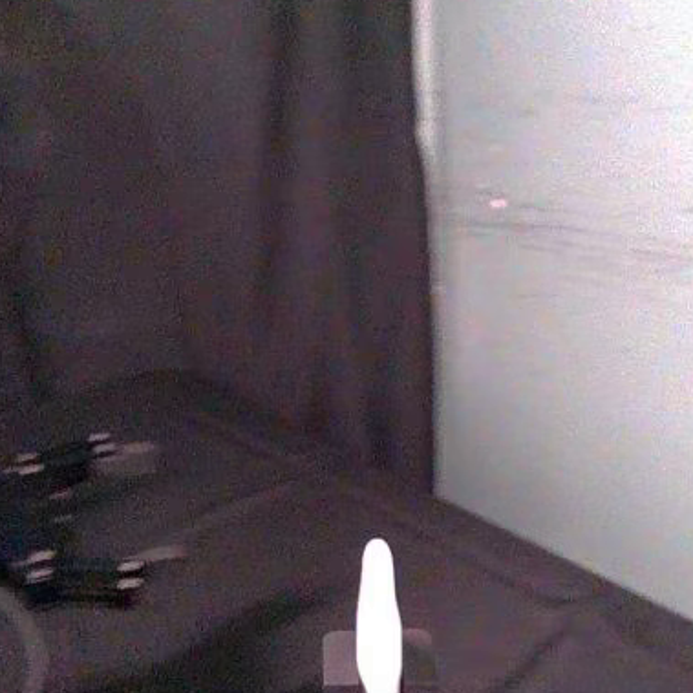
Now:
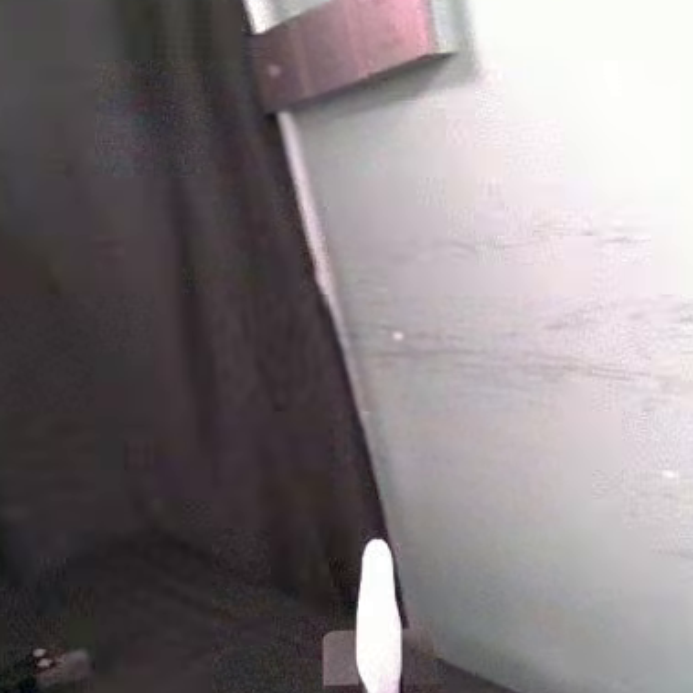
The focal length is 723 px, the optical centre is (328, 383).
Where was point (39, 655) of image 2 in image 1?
[96, 440]
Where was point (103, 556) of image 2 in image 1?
[137, 388]
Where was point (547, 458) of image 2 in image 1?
[641, 359]
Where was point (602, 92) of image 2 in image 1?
out of view
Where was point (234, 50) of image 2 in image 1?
out of view
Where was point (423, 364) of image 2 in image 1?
[518, 240]
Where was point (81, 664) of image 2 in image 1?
[145, 457]
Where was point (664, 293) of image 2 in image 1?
out of view
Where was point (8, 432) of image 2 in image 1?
[57, 233]
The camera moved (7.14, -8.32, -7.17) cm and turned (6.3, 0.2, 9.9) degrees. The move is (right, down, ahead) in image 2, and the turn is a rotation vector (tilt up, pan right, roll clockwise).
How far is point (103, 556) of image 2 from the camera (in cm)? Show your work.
Match in image 1: (137, 388)
Lens distortion: small
Corrected for the turn = (137, 388) rotated by (-6.3, -0.2, -9.9) degrees = (143, 501)
Shift in y = 501 − 556 = -55 px
Pixels from centre = 501 − 383 = 118 px
Depth = (focal length × move down − pixels from centre × move ahead) / shift = (723 × (-8.32) − 118 × (-7.17)) / (-55) = (-6015.36 − (-846.06)) / (-55) = -5169.3 / (-55) = 94.0 cm
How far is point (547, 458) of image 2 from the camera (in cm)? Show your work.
Match in image 1: (641, 359)
Lens distortion: small
Corrected for the turn = (641, 359) rotated by (-6.3, -0.2, -9.9) degrees = (636, 385)
Shift in x = 636 − 547 = 89 px
Pixels from centre = 636 − 328 = 308 px
Depth = (focal length × move right − pixels from centre × move ahead) / shift = (723 × 7.14 − 308 × (-7.17)) / 89 = (5162.22 − (-2208.36)) / 89 = 7370.58 / 89 = 82.8 cm
